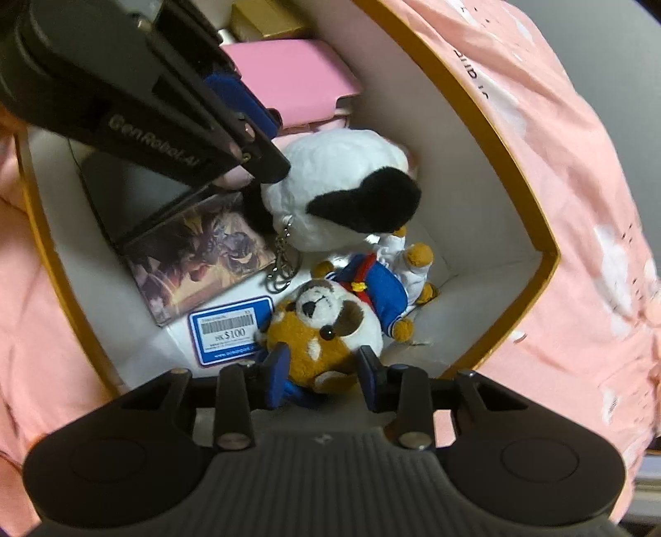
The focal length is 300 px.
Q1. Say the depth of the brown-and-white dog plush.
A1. 161 millimetres

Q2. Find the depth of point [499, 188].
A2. 157 millimetres

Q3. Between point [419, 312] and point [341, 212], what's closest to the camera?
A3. Point [341, 212]

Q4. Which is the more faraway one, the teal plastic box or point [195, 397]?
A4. No teal plastic box in view, so I can't say.

